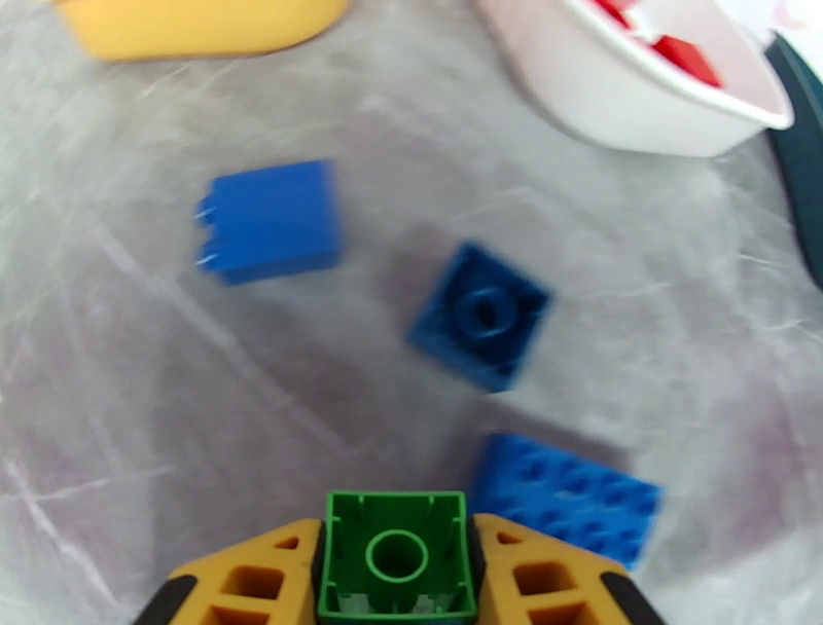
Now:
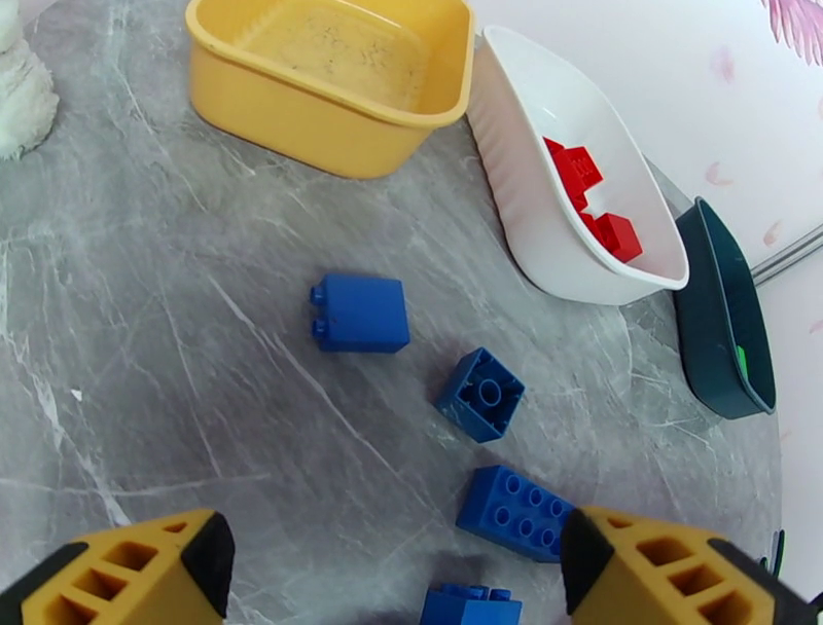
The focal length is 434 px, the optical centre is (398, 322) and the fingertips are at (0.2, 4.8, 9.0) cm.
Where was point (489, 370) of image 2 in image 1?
[486, 276]
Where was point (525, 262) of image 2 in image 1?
[552, 103]
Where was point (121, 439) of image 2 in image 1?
[33, 438]
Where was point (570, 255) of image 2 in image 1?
[614, 82]
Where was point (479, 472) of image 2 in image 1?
[495, 439]
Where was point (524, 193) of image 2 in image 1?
[526, 8]
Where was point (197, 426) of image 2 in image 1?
[93, 412]
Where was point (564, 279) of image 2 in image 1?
[616, 119]
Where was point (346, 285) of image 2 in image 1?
[240, 188]
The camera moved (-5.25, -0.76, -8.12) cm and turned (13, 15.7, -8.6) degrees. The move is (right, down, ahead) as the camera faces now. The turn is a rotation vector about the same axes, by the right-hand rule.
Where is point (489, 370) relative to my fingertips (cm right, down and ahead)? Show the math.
In image 1: (486, 276)
Lens distortion: small
Corrected for the turn = (486, 276) rotated by (-13, -15.7, 8.6) degrees = (364, 380)
Disparity in x = 364 - 489 = -125 px
Pixels from centre = 364 - 398 = -34 px
Depth = (focal length · move right - pixels from centre · move ahead) / disparity = (434 · (-5.25) - (-34) · (-8.12)) / (-125) = (-2278.5 - 276.08) / (-125) = -2554.58 / (-125) = 20.4 cm
Right of the camera = (x - centre x) · depth / focal length = (489 - 398) · 20.4 / 434 = 4.3 cm
Down from the camera = (y - centre y) · depth / focal length = (370 - 322) · 20.4 / 434 = 2.3 cm
Offset = (right, down, depth) - fingertips = (4.3, 2.3, 20.4) - (0.2, 4.8, 9.0) = (4.1, -2.5, 11.4) cm
Between the fingers? no
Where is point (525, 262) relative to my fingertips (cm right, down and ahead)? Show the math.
In image 1: (552, 103)
Lens distortion: too large to triangulate
Depth by eye ≈ 25.8 cm
Right of the camera ≈ 7.8 cm
Down from the camera ≈ -3.7 cm
Offset = (right, down, depth) - fingertips = (7.8, -3.7, 25.8) - (0.2, 4.8, 9.0) = (7.6, -8.5, 16.8) cm
Between the fingers? no
